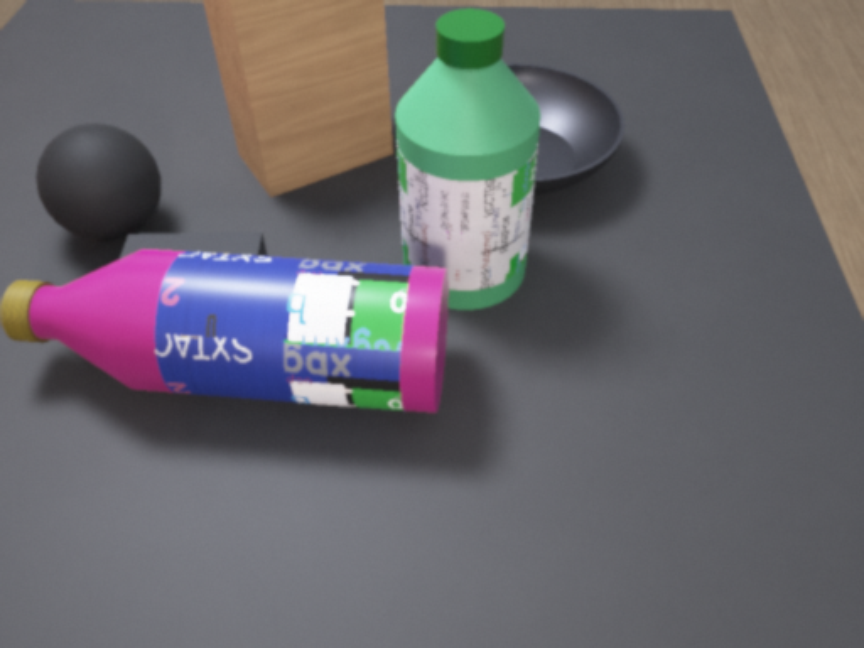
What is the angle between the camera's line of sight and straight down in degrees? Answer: 42
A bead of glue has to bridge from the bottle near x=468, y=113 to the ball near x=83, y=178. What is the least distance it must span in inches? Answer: 5.7
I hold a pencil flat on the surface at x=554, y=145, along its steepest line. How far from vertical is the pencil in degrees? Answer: 90
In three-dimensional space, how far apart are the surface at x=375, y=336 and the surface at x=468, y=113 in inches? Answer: 4.2
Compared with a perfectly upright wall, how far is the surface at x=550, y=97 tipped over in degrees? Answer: 42
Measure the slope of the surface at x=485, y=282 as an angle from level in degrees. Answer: 89
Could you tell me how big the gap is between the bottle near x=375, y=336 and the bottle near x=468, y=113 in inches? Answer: 0.8
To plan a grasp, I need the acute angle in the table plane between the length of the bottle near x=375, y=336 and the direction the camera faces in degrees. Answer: 83
